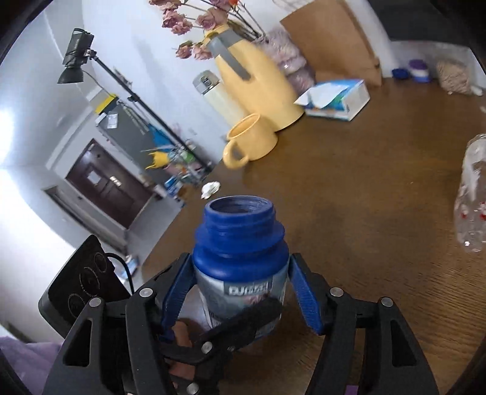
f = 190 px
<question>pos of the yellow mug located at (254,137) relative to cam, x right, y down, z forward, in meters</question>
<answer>(0.027, -0.142, 0.369)</answer>
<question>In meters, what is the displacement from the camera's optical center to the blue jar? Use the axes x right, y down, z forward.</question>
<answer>(0.000, 0.024, 0.092)</answer>
